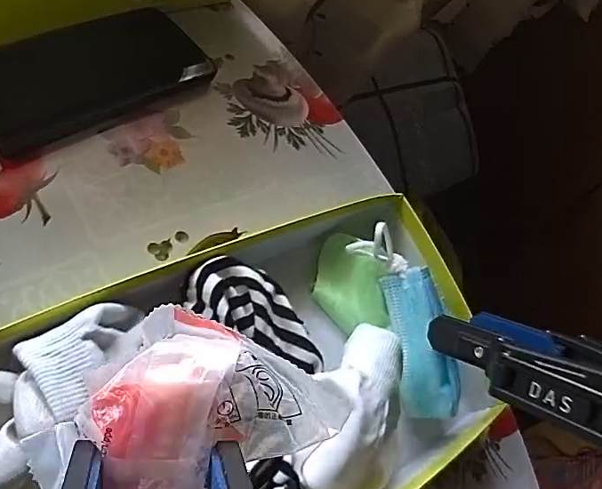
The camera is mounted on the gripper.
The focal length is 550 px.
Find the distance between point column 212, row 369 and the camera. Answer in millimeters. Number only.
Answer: 116
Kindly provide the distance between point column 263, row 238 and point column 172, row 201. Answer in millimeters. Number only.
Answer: 62
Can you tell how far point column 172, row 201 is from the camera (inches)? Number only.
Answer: 12.0
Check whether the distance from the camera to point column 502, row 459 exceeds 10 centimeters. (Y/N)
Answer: Y
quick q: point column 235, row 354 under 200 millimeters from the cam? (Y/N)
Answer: Y
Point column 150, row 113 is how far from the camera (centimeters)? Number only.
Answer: 33.0
